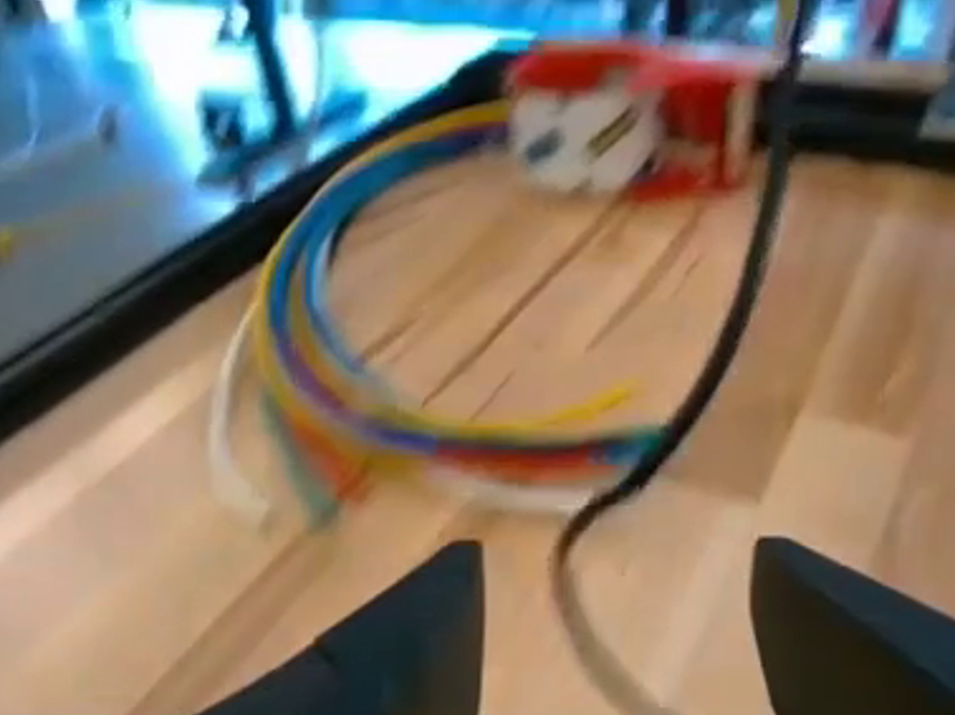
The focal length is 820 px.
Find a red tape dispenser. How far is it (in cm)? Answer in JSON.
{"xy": [632, 109], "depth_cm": 42.0}
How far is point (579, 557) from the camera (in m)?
0.257
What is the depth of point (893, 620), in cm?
7.7
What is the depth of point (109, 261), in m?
2.296
